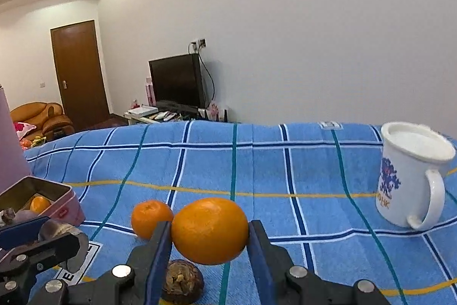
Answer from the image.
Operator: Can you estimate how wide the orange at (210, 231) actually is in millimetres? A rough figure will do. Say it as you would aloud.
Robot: thirty-eight millimetres
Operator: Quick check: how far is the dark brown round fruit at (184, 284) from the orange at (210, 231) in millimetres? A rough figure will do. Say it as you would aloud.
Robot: eighty-five millimetres
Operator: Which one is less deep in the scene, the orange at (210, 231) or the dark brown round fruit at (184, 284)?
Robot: the orange
